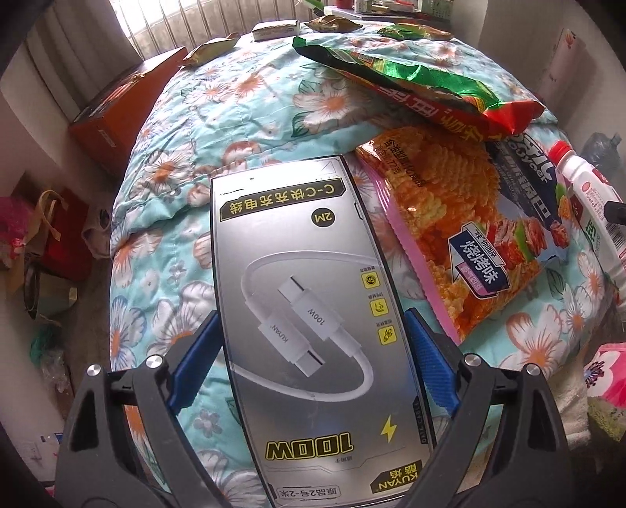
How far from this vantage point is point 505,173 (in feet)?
0.425

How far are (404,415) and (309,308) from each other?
6.4cm

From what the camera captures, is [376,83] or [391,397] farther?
[376,83]

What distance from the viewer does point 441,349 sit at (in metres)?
0.077

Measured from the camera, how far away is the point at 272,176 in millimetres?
128

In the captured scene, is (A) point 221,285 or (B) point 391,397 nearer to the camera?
(B) point 391,397

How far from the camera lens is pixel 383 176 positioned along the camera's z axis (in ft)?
0.457

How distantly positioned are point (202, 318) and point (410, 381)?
0.375 ft

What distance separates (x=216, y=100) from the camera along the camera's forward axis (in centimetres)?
20.0

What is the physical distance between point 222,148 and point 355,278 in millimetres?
146

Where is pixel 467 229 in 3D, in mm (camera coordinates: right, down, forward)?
(86, -11, 116)

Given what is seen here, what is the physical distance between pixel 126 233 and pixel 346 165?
174mm

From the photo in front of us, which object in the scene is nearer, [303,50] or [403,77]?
[303,50]

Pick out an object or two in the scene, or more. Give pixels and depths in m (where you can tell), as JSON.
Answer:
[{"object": "wrapper", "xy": [415, 86], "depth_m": 0.109}, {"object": "crisp bag", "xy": [461, 242], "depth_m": 0.115}, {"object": "cable box", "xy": [313, 312]}, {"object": "carton", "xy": [121, 105]}, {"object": "quilt", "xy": [242, 117], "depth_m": 0.180}]

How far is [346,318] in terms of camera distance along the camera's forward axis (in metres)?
0.095

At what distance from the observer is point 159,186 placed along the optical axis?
6.36 inches

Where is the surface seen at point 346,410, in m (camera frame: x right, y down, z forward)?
(0.013, 0.065, 0.080)

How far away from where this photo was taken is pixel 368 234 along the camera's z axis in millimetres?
112
